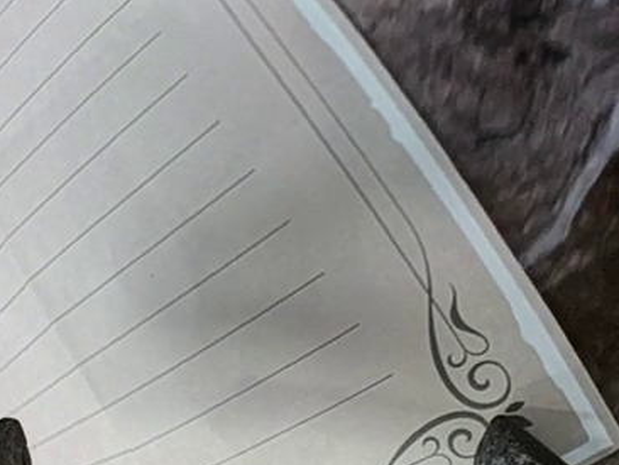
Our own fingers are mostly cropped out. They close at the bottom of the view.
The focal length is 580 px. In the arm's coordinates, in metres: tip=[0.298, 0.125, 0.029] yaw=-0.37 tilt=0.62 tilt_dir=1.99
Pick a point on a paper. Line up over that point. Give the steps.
Paper: pixel (171, 235)
Where the gripper would land: (299, 410)
Gap right in the picture ≈ -0.030 m
Gap up in the picture ≈ 0.036 m
Picture right, in the arm's axes = (cos(yaw), sin(yaw)) = (cos(-0.37), sin(-0.37)) = (0.932, -0.362)
Picture up, in the arm's axes = (-sin(yaw), cos(yaw)) = (0.362, 0.932)
Move = gap right * picture right + gap up * picture up = -0.030 * (0.932, -0.362) + 0.036 * (0.362, 0.932) = (-0.015, 0.044) m
Target = tip + move = (0.298, 0.125) + (-0.015, 0.044) = (0.283, 0.169) m
Length of the move = sqrt((-0.015)^2 + 0.044^2) = 0.046 m
Lined up to begin with (within 0.02 m)? 0.046 >= 0.02, so no
